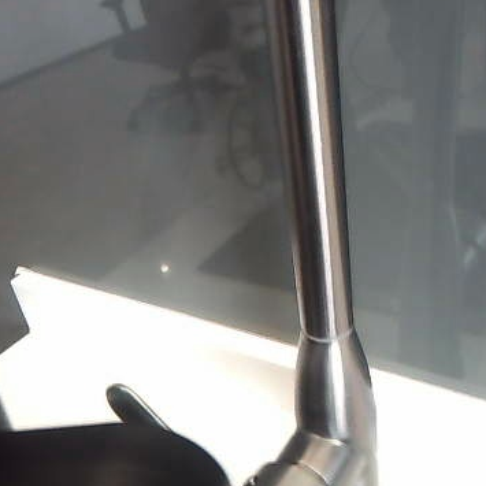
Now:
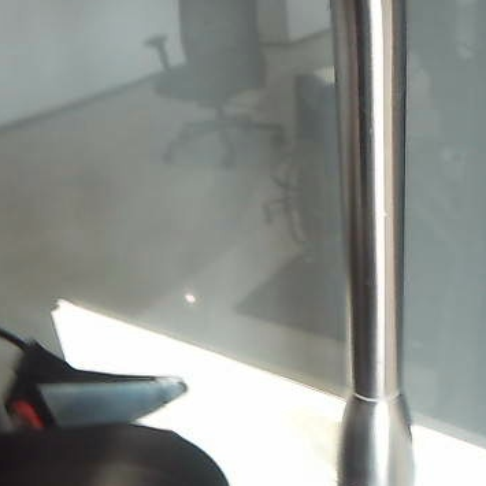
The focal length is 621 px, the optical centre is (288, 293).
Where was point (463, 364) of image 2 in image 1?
[418, 305]
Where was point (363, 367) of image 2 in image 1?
[313, 308]
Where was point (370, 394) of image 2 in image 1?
[322, 335]
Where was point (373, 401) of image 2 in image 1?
[326, 342]
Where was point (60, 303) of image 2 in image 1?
[20, 271]
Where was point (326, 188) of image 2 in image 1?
[273, 130]
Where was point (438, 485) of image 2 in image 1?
[400, 426]
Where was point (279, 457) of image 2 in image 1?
[244, 409]
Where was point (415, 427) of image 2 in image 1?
[376, 371]
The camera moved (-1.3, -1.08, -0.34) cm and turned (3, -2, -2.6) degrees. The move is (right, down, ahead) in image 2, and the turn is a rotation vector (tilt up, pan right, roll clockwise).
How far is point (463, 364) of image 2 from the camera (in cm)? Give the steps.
Match in image 1: (418, 305)
Lens distortion: small
With the camera's turn undone = (418, 305) rotated by (-3, 2, 2.6) degrees = (440, 344)
Shift in x = 440 - 463 = -23 px
Pixels from centre = 440 - 288 = 152 px
Depth = (focal length * move right - pixels from centre * move ahead) / shift = (621 * (-1.3) - 152 * (-0.34)) / (-23) = (-807.3 - (-51.68)) / (-23) = -755.62 / (-23) = 32.9 cm
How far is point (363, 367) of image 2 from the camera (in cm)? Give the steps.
Match in image 1: (313, 308)
Lens distortion: small
With the camera's turn undone = (313, 308) rotated by (-3, 2, 2.6) degrees = (333, 342)
Shift in x = 333 - 363 = -30 px
Pixels from centre = 333 - 288 = 45 px
Depth = (focal length * move right - pixels from centre * move ahead) / shift = (621 * (-1.3) - 45 * (-0.34)) / (-30) = (-807.3 - (-15.3)) / (-30) = -792 / (-30) = 26.4 cm
